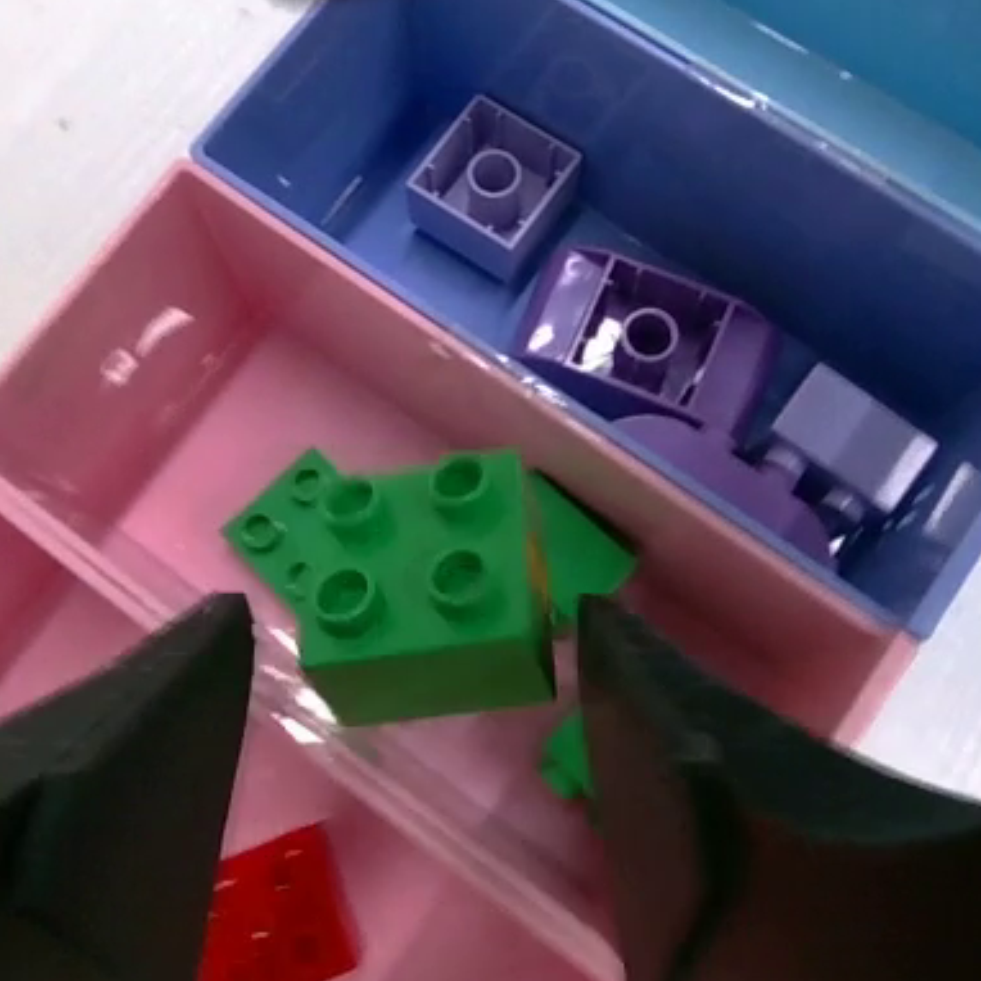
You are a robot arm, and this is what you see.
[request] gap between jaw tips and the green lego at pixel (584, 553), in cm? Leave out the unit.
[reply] 7.1
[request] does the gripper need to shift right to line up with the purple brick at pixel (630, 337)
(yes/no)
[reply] yes
